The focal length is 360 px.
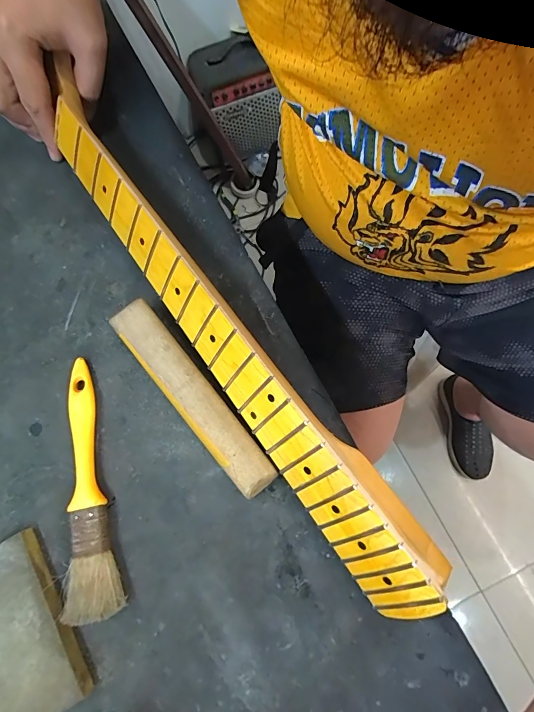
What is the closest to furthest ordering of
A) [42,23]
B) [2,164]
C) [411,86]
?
1. [411,86]
2. [42,23]
3. [2,164]

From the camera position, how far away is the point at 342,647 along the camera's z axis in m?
0.253

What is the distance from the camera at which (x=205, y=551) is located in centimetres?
27.2

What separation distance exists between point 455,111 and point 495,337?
0.346m

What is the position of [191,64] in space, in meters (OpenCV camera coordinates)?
(-0.213, -0.819, 1.023)

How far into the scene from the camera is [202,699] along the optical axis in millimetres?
251

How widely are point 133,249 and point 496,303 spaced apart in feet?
1.443

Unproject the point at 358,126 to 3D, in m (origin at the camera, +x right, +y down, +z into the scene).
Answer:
(0.079, -0.198, 0.316)

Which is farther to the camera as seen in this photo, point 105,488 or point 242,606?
point 105,488

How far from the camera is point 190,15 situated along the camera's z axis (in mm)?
1010

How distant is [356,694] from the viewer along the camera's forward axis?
0.805ft

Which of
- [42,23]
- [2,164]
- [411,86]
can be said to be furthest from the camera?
[2,164]

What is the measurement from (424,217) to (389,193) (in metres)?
0.042

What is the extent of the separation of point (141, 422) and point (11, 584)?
0.143m

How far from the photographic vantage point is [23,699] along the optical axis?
244 millimetres

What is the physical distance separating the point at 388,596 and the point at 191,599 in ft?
0.454

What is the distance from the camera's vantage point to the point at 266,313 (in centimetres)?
31.8

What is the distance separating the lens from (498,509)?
3.305 ft

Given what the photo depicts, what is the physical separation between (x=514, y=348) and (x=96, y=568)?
0.534 meters

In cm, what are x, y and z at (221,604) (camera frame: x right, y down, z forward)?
(-3.3, 18.0, 26.4)

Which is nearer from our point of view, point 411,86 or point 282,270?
point 411,86

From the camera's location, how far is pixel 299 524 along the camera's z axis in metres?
0.274
